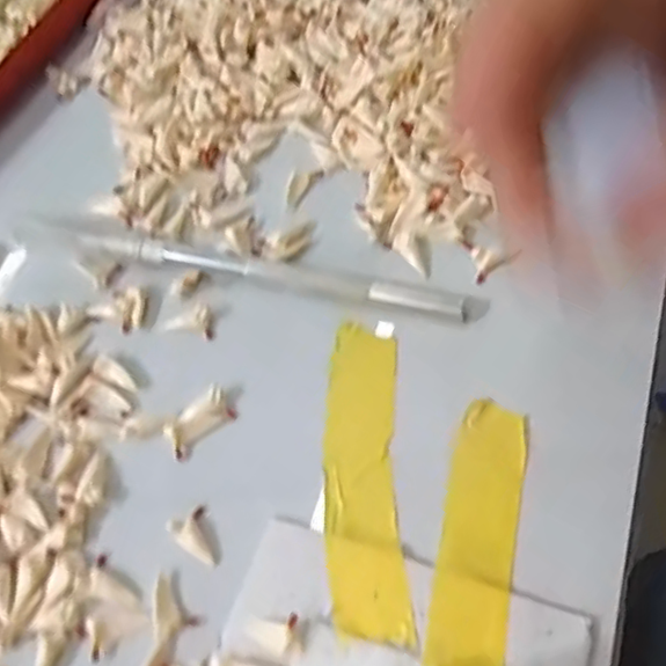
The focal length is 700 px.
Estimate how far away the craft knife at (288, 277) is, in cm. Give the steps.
Edge pixels: (34, 220), (482, 316)
True span parallel to the image plane ~ 14.6 cm
Span in pixels = sqrt((482 - 34)**2 + (316 - 220)**2) = 458 px
Distance = focal length * true span / span in pixels = 700 * 14.6 / 458 = 22.3 cm
